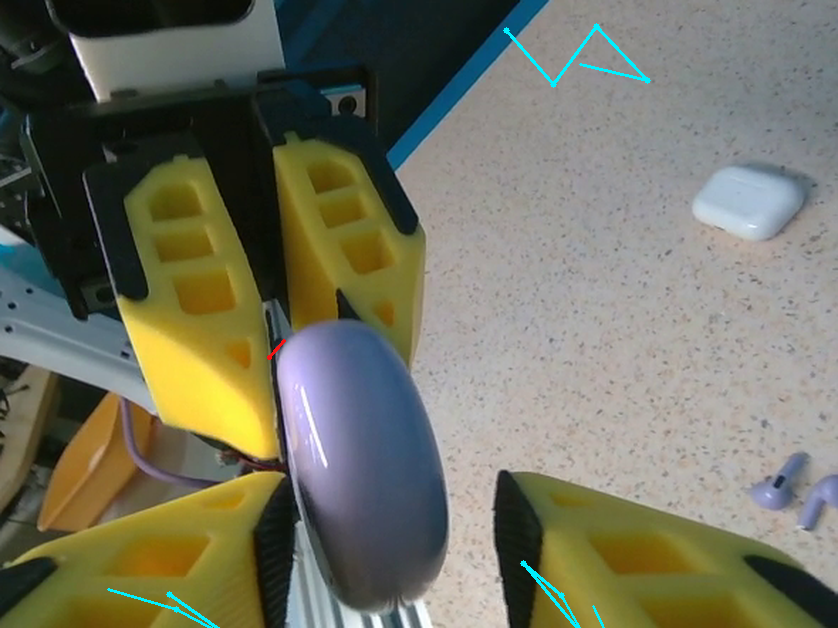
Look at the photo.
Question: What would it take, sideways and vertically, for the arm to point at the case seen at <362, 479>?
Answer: Left 0.2 inches; up 0.5 inches

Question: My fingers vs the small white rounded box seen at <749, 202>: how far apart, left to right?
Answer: Right 9.0 inches

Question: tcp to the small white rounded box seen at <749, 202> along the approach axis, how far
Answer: 10.7 inches

